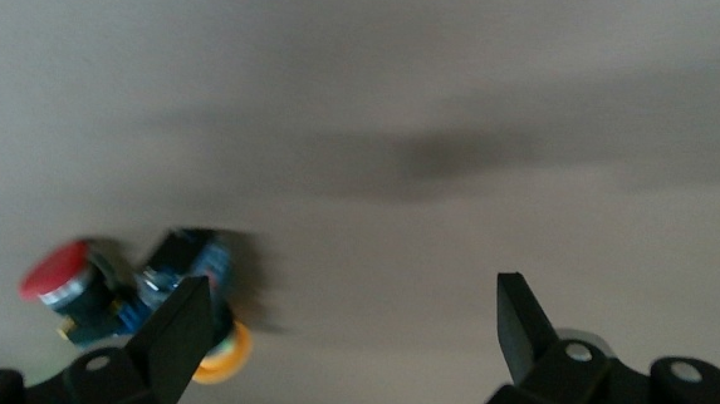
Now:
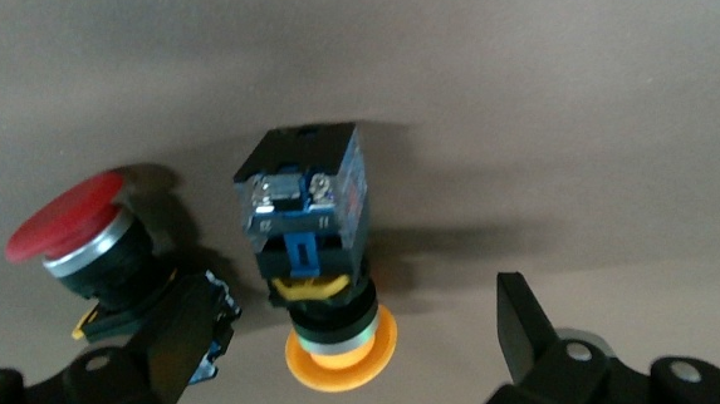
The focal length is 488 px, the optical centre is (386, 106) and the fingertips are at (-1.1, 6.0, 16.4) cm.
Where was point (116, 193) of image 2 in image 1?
[82, 256]
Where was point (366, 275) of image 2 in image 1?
[227, 309]
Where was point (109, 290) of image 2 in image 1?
[80, 311]
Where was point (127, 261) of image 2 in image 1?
[89, 296]
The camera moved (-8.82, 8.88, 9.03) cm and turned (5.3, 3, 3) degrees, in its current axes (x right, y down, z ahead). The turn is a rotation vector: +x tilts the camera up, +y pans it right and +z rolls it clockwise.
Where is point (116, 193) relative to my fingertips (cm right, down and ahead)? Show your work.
Match in image 1: (82, 256)
Lens distortion: small
Corrected for the turn = (82, 256) rotated by (-5.3, -3, -3) degrees = (44, 331)
Shift in y = 331 - 193 = 138 px
Pixels from centre = 331 - 106 = 225 px
Depth = (focal length * move down - pixels from centre * move ahead) / shift = (488 * 8.88 - 225 * 9.03) / 138 = (4333.44 - 2031.75) / 138 = 2301.69 / 138 = 16.7 cm
Right of the camera = (x - centre x) * depth / focal length = (116 - 386) * 16.7 / 488 = -9.2 cm
Down from the camera = (y - centre y) * depth / focal length = (193 - 106) * 16.7 / 488 = 3.0 cm
Offset = (right, down, depth) - fingertips = (-9.2, 3.0, 16.7) - (-1.1, 6.0, 16.4) = (-8.1, -3.0, 0.3) cm
Is that point where the fingertips would close? no
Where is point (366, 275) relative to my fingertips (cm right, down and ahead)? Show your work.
Match in image 1: (227, 309)
Lens distortion: small
Corrected for the turn = (227, 309) rotated by (-5.3, -3, -3) degrees = (203, 378)
Shift in x = 203 - 366 = -163 px
Pixels from centre = 203 - 386 = -183 px
Depth = (focal length * move right - pixels from centre * move ahead) / shift = (488 * (-8.82) - (-183) * 9.03) / (-163) = (-4304.16 - (-1652.49)) / (-163) = -2651.67 / (-163) = 16.3 cm
Right of the camera = (x - centre x) * depth / focal length = (366 - 386) * 16.3 / 488 = -0.7 cm
Down from the camera = (y - centre y) * depth / focal length = (275 - 106) * 16.3 / 488 = 5.6 cm
Offset = (right, down, depth) - fingertips = (-0.7, 5.6, 16.3) - (-1.1, 6.0, 16.4) = (0.4, -0.4, -0.1) cm
Is that point where the fingertips would close? yes
